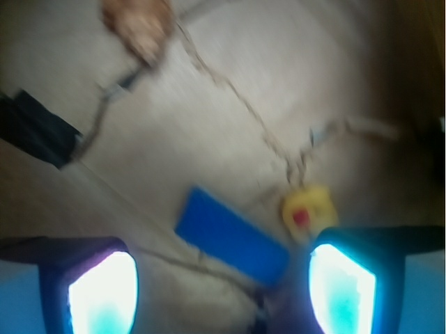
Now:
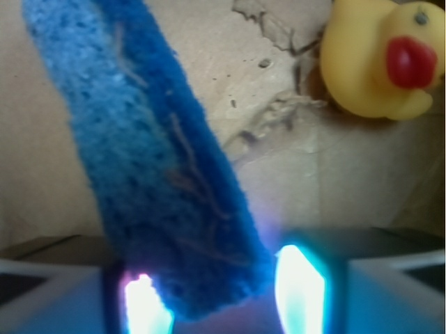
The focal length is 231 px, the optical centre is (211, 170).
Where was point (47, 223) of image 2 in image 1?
[173, 233]
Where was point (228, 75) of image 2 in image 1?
[257, 171]
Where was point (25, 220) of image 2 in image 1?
[163, 231]
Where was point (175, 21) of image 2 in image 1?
[235, 147]
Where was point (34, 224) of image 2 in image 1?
[167, 233]
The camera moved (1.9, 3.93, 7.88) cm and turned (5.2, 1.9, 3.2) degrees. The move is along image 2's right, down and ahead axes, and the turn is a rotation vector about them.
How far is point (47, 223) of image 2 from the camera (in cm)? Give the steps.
Match in image 1: (173, 233)
Lens distortion: too large to triangulate
Depth ≈ 6.1 cm
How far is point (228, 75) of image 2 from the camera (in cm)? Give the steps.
Match in image 1: (257, 171)
Lens distortion: small
Without the rotation = (257, 171) rotated by (-5.2, -1.9, -3.2) degrees = (250, 190)
Parallax in y = 190 - 75 = 115 px
Pixels from centre = 190 - 170 = 20 px
Depth = (focal length * move down - pixels from centre * move ahead) / parallax = (231 * 3.93 - 20 * 7.88) / 115 = (907.83 - 157.6) / 115 = 750.23 / 115 = 6.5 cm
